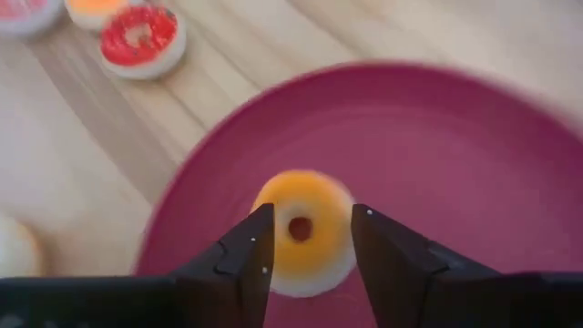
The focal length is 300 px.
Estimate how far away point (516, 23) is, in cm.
16.8
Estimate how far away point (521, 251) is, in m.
0.120
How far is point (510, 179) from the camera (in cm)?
12.4
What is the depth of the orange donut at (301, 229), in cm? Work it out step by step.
Actual size: about 5.1 cm
Edges: (294, 170), (324, 291)
Size in the image = sqrt((324 - 294)^2 + (291 - 170)^2) = 125 px
Depth = focal length * actual size / size in the image = 300 * 5.1 / 125 = 12.2 cm
